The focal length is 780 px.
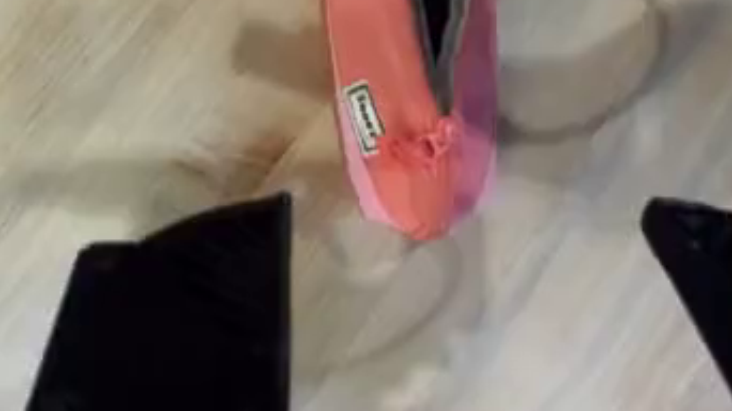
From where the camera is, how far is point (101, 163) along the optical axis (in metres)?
0.406

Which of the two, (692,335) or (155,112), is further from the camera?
(692,335)

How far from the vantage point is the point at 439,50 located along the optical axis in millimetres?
352

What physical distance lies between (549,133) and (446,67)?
13.1 centimetres

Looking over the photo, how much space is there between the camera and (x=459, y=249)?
1.460 ft

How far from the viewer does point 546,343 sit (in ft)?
1.487

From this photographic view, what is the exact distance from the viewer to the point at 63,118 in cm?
40.3

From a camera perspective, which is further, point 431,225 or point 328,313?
point 328,313

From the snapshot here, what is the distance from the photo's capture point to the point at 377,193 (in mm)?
406

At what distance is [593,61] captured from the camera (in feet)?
1.527

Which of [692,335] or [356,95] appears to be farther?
[692,335]

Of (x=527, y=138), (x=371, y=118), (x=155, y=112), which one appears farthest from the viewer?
(x=527, y=138)

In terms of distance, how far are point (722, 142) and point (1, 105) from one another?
411 mm

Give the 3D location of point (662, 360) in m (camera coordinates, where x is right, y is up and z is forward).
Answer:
(0.167, -0.087, 0.467)

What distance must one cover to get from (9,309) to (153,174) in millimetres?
101

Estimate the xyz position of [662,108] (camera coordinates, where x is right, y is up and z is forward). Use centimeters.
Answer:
(17.3, 5.8, 47.3)

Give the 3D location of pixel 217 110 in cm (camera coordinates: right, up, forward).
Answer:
(-8.2, 5.2, 41.9)

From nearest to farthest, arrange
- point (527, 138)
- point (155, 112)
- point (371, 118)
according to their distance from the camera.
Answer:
point (371, 118) → point (155, 112) → point (527, 138)

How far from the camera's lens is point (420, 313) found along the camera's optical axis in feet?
1.440

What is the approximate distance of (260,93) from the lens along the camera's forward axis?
425 millimetres

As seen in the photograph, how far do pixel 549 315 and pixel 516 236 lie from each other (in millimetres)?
48

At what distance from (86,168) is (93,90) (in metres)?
0.042

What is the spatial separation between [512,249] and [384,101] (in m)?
0.132
